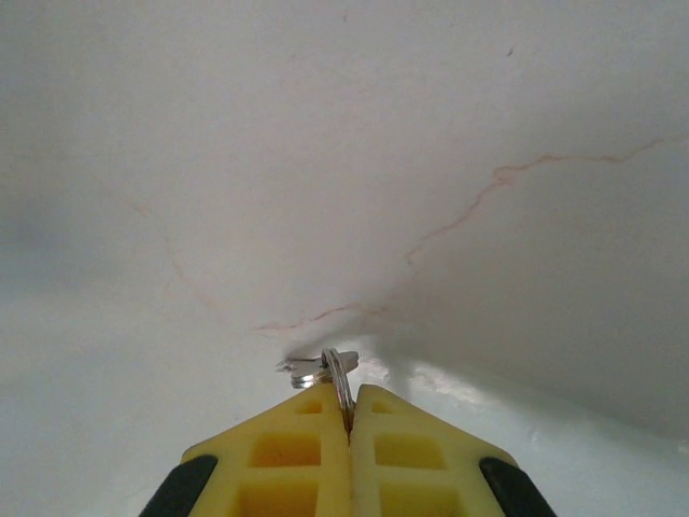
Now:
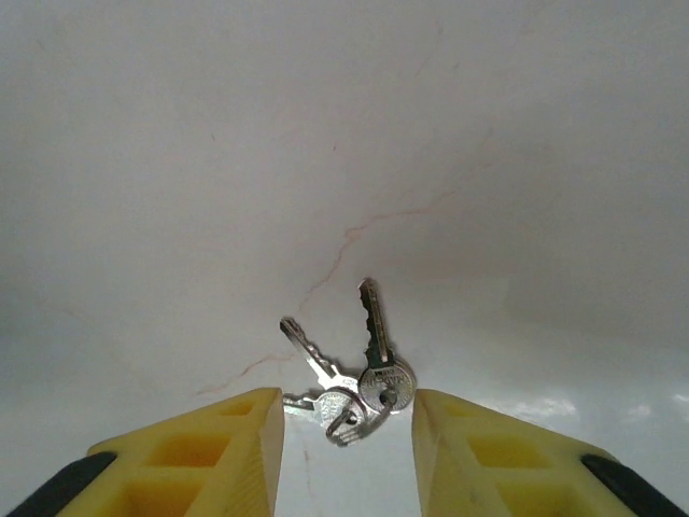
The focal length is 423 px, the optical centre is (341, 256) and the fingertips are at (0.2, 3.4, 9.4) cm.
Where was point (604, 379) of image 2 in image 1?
out of view
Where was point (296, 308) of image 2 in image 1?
[401, 258]
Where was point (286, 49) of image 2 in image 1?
out of view
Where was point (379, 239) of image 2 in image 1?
[537, 189]
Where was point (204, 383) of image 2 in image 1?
[270, 319]
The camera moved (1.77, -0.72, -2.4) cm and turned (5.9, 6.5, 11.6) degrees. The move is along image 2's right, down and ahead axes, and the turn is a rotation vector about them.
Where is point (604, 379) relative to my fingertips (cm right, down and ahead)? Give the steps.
Same point in image 1: out of view, so can't triangulate
Depth ≈ 10.4 cm
Right of the camera ≈ 6.6 cm
Down from the camera ≈ 3.1 cm
From the fingertips = (right, down, depth) - fingertips = (6.6, 3.1, 10.4) - (0.2, 3.4, 9.4) = (6.4, -0.3, 1.0) cm
Is that point where the fingertips would close? no
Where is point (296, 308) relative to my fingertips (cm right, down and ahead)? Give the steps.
Same point in image 1: (401, 258)
Lens distortion: small
With the camera's turn undone = (401, 258) rotated by (-5.9, -6.5, -11.6) degrees = (357, 294)
Disparity in x = 357 - 296 = 61 px
Pixels from centre = 357 - 341 = 16 px
Depth = (focal length × move right - pixels from centre × move ahead) / disparity = (423 × 1.77 - 16 × (-2.4)) / 61 = (748.71 - (-38.4)) / 61 = 787.11 / 61 = 12.9 cm
Right of the camera = (x - centre x) × depth / focal length = (296 - 341) × 12.9 / 423 = -1.4 cm
Down from the camera = (y - centre y) × depth / focal length = (308 - 256) × 12.9 / 423 = 1.6 cm
From the fingertips = (right, down, depth) - fingertips = (-1.4, 1.6, 12.9) - (0.2, 3.4, 9.4) = (-1.6, -1.8, 3.5) cm
Is that point where the fingertips would close? no
